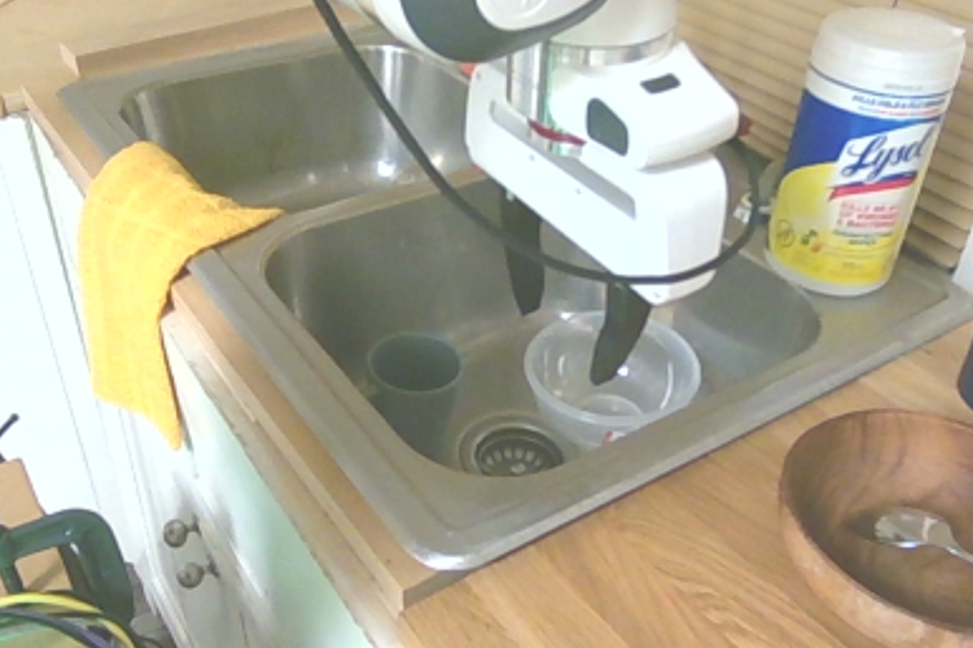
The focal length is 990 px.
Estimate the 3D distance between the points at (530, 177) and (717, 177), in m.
0.128
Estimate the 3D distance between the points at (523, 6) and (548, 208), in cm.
17.9
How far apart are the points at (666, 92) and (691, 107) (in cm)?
1.5
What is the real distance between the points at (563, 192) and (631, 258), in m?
0.063
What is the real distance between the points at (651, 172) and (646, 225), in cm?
3.3
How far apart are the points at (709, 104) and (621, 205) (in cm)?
6.8
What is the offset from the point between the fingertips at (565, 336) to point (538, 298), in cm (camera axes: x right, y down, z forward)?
-1.5, -2.6, 2.6
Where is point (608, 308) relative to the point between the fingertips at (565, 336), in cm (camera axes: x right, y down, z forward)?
1.4, -1.7, -7.5
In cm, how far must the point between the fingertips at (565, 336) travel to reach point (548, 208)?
10.3
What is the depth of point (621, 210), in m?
0.522
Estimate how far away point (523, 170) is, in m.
0.595
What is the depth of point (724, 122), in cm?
48.4
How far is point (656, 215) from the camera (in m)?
0.488
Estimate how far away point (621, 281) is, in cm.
55.4
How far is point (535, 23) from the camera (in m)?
0.427
